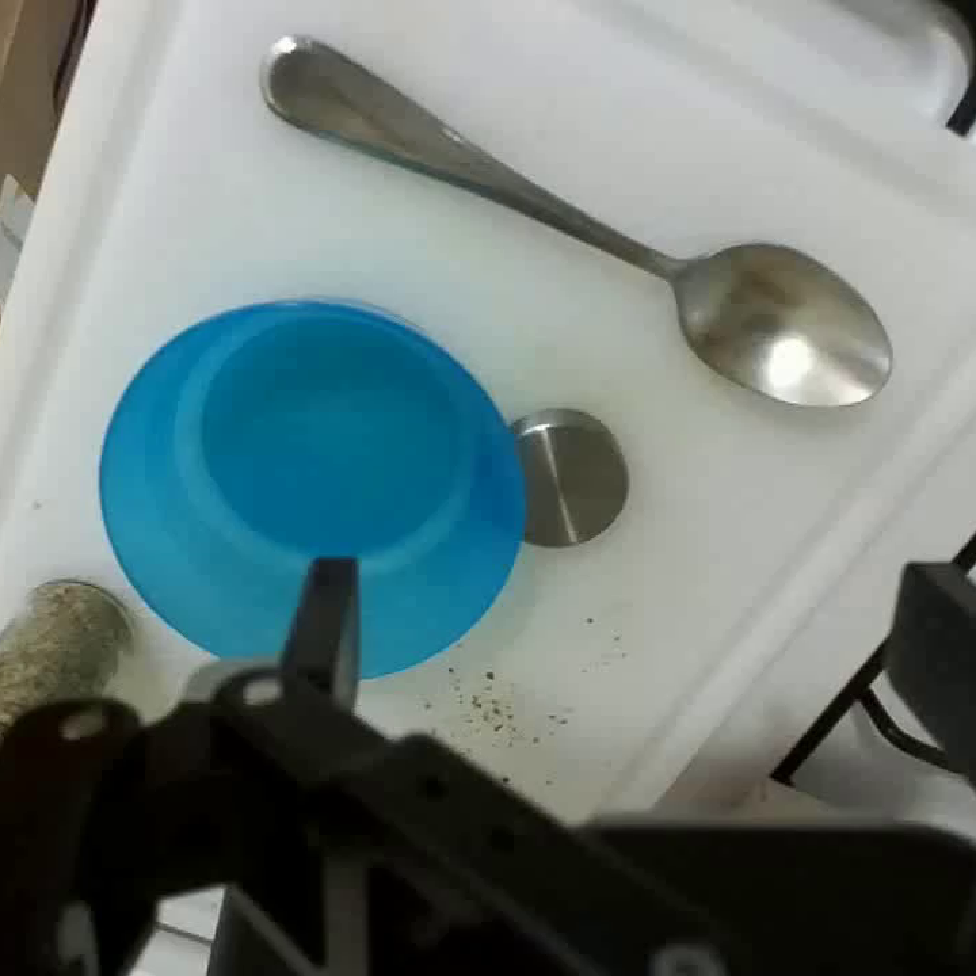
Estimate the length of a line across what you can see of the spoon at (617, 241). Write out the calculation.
Physical size ≈ 19.2 cm
Edges: (264, 65), (887, 377)
Size in the image = √((887 - 264)² + (377 - 65)²) = 697 px
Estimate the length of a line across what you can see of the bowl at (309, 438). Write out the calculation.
Physical size ≈ 12.8 cm
Edges: (102, 454), (523, 514)
Size in the image = √((523 - 102)² + (514 - 454)²) = 425 px
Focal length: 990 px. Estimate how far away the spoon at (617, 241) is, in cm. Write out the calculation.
Distance = focal length × physical size / size in the image = 990 × 19.2 / 697 = 27.3 cm
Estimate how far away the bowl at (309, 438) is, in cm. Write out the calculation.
Distance = focal length × physical size / size in the image = 990 × 12.8 / 425 = 29.8 cm
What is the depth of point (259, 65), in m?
0.27
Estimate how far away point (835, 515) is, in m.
0.33
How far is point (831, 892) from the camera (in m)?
0.09
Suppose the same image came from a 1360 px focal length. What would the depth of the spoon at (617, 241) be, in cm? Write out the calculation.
Distance = focal length × physical size / size in the image = 1360 × 19.2 / 697 = 37.5 cm
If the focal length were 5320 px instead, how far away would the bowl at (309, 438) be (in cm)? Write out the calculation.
Distance = focal length × physical size / size in the image = 5320 × 12.8 / 425 = 160.2 cm
